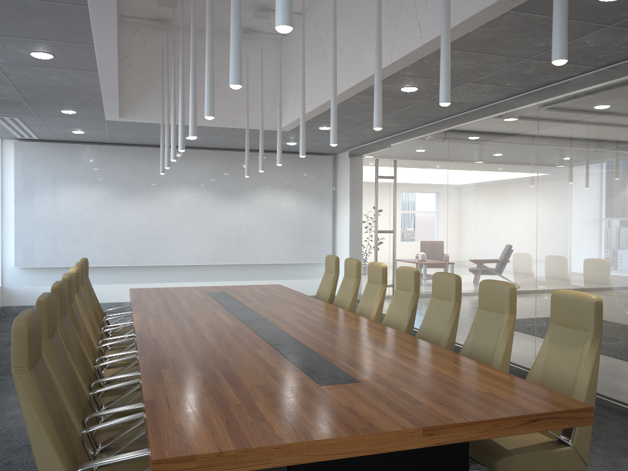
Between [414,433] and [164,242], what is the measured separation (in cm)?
1007

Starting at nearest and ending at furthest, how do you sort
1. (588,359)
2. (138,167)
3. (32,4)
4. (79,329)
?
(588,359)
(32,4)
(79,329)
(138,167)

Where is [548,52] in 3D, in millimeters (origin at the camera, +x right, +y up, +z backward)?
(2211, 1724, -5393)

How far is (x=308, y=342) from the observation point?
15.5 ft

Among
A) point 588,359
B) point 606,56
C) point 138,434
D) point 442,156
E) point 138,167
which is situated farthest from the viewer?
point 138,167

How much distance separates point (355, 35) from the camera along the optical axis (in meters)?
6.64

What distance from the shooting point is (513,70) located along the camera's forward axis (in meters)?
6.03

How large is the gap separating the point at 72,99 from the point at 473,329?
5.92 m

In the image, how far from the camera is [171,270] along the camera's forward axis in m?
12.4

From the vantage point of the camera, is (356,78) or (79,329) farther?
(356,78)

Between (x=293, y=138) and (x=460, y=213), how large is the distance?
3.89 metres

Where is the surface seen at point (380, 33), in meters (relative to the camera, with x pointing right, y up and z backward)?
(0.53, 1.60, -4.53)

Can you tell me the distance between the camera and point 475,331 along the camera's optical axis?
496cm

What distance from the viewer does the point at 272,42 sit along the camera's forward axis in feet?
31.8

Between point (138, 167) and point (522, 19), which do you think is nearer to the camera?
point (522, 19)

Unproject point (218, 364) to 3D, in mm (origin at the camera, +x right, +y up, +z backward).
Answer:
(-656, -893, -3961)

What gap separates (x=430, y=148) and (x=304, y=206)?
4.40m

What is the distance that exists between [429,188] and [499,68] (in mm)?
3505

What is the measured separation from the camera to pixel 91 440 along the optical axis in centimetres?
354

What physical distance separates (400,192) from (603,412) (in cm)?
535

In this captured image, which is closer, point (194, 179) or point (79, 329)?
point (79, 329)

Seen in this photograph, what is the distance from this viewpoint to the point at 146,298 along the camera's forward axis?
743cm

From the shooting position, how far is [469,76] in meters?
6.28
